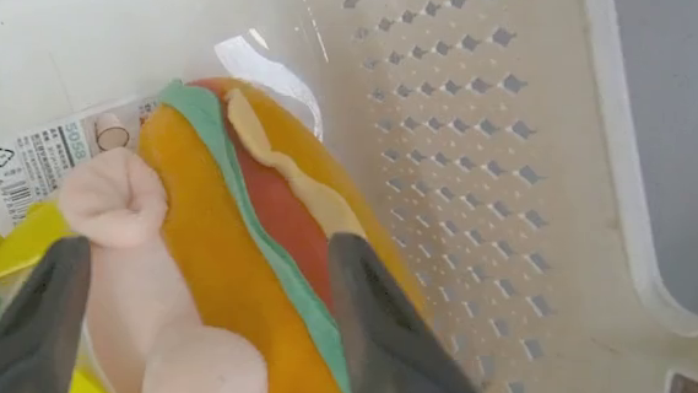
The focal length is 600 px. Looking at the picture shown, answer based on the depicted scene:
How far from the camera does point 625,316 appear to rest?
16.0cm

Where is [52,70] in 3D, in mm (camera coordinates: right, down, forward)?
(-129, -55, 245)

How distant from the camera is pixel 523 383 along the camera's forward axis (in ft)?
0.626

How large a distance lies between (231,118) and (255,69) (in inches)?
2.61

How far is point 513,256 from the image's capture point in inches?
7.71

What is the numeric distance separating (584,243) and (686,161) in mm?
187

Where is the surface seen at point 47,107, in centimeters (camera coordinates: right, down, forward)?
(-13.2, -4.0, 24.7)

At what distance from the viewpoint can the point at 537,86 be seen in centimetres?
17.3

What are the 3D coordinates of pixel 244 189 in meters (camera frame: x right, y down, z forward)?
(-0.033, -0.002, 0.187)

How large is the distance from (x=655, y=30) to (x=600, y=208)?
185 millimetres

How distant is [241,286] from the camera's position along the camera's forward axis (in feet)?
0.559

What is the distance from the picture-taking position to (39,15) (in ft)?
0.792

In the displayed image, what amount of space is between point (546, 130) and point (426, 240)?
0.080 metres

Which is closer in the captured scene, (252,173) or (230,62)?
(252,173)

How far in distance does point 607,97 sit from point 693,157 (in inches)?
7.87

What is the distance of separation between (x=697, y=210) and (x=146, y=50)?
27.7 centimetres

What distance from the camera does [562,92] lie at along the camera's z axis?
0.543ft

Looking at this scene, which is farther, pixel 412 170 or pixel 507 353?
pixel 412 170

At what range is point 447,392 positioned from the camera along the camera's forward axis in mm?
73

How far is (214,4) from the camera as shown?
25.6 centimetres
